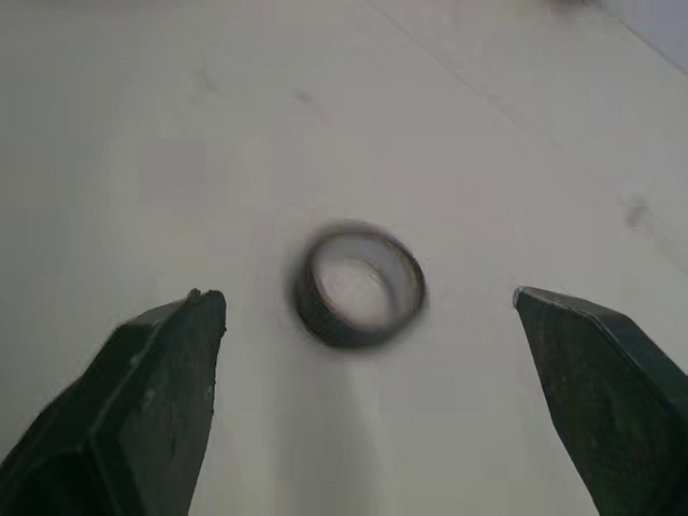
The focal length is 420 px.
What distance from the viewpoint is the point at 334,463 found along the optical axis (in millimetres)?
139

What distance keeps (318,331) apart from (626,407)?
0.377 feet

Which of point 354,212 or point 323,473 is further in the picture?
point 354,212

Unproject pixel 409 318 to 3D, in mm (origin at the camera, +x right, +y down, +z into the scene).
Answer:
(28, 27, 180)

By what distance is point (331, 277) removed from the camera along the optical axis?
0.178 meters

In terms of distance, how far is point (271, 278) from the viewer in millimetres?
169

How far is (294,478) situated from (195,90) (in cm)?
18.2

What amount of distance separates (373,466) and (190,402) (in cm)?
9.0

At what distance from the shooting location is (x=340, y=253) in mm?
184

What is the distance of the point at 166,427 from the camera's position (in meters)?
0.065

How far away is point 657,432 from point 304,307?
0.125m

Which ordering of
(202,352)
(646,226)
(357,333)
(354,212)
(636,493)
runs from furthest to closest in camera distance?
(646,226) > (354,212) > (357,333) > (202,352) > (636,493)

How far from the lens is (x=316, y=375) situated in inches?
6.11

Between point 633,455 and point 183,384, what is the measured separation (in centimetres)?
7.2

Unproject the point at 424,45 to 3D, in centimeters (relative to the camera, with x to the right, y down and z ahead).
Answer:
(6.3, -16.5, 33.4)

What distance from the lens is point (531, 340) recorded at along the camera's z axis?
0.095 meters

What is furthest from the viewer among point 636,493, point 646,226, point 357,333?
point 646,226

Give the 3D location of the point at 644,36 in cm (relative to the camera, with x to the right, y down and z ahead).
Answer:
(40.7, -29.5, 56.9)

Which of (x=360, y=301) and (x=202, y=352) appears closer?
(x=202, y=352)

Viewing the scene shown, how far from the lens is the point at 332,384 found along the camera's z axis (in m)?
0.156

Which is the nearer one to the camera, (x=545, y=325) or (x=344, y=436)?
(x=545, y=325)

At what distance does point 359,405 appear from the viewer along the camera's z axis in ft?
0.507
